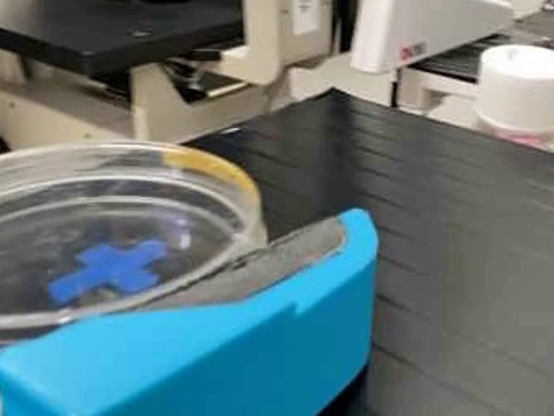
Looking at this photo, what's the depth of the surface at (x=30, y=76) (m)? 0.444 m or so.
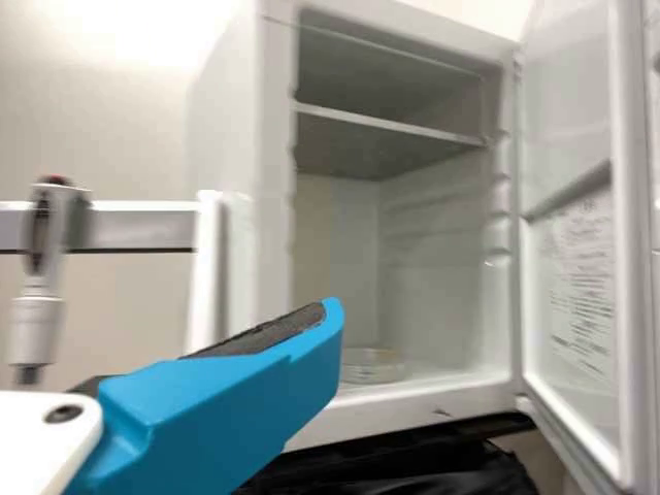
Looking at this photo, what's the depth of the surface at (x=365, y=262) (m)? 0.750 m or so.
